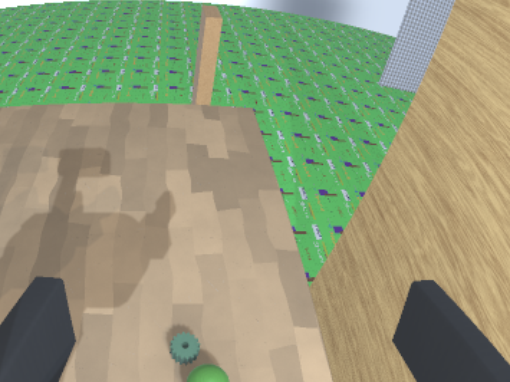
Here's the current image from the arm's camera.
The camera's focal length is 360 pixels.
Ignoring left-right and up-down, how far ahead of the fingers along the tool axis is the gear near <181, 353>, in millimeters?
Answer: 187 mm
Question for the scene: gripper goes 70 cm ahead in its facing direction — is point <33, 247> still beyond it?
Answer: no
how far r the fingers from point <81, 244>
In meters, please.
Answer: 0.370 m
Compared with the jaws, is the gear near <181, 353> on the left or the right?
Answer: left
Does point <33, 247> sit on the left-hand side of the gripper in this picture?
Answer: yes
